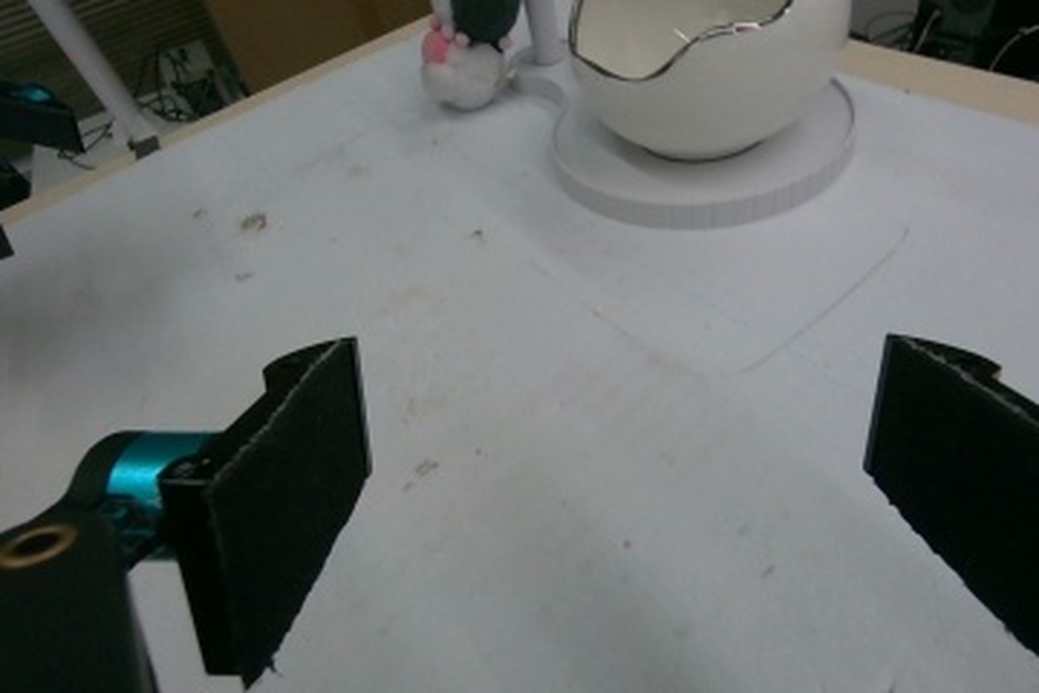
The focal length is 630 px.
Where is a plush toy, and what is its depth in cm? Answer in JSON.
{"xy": [468, 41], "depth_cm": 40.5}
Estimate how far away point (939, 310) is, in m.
0.248
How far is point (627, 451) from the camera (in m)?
0.227
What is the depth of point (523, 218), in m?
0.339
